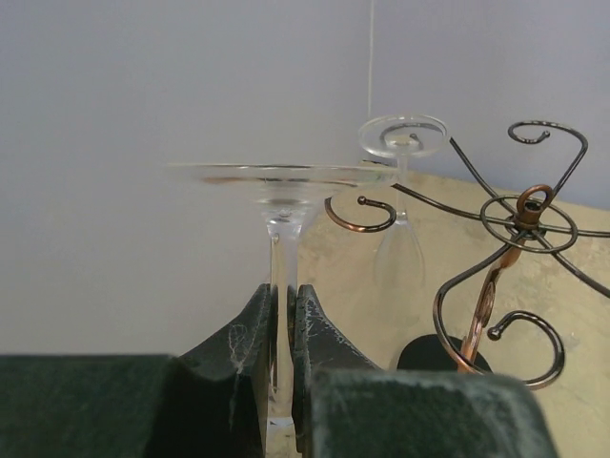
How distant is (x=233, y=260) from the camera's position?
0.554 m

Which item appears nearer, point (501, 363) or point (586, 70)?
point (501, 363)

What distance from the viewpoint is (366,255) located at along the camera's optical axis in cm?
68.1

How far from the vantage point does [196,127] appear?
428 mm

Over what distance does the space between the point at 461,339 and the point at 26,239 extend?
528mm

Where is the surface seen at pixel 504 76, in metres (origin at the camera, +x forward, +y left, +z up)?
(0.708, -0.376, 0.300)

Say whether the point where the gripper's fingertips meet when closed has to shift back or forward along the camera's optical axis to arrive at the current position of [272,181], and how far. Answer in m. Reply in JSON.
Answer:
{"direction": "back", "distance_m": 0.036}

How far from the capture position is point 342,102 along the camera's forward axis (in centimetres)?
75.7

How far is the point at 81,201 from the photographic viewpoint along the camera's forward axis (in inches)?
13.00

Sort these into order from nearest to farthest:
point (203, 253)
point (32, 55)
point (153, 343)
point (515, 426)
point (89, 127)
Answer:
point (515, 426), point (32, 55), point (89, 127), point (153, 343), point (203, 253)

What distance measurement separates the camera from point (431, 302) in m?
0.587

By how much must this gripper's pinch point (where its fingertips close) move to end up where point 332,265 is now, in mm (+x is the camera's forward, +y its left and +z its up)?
(519, -48, -35)

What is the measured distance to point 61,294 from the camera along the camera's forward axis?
333 mm

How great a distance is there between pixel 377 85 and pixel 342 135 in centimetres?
16.1

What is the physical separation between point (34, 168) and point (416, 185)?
2.359 ft

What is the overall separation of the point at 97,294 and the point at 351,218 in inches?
19.87

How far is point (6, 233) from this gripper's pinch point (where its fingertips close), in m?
0.265

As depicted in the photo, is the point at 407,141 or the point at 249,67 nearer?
the point at 407,141

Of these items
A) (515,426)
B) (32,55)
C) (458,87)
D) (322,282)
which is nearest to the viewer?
(515,426)

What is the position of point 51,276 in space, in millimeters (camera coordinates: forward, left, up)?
(321, 226, -38)

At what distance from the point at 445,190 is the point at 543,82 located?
267 mm

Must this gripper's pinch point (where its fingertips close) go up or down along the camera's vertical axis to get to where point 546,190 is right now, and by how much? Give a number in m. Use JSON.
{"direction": "up", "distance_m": 0.051}

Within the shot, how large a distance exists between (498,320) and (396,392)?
600 millimetres

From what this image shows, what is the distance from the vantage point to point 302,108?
62.3 centimetres

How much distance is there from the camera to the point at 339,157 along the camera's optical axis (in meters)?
0.813

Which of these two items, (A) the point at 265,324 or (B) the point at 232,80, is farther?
(B) the point at 232,80

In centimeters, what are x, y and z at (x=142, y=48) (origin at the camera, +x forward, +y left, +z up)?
(34.6, 15.8, 17.4)
